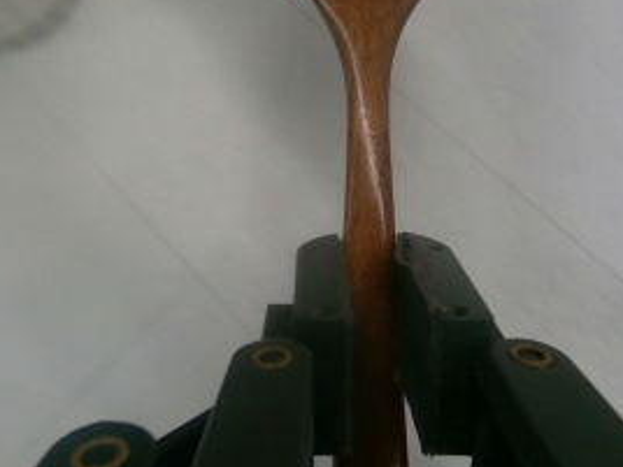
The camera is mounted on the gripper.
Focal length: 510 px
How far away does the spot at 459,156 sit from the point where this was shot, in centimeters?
Depth: 16.8 cm.
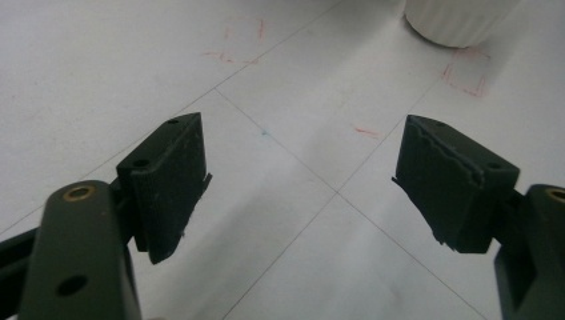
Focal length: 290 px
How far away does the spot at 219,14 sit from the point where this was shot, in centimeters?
Depth: 20.1 cm.
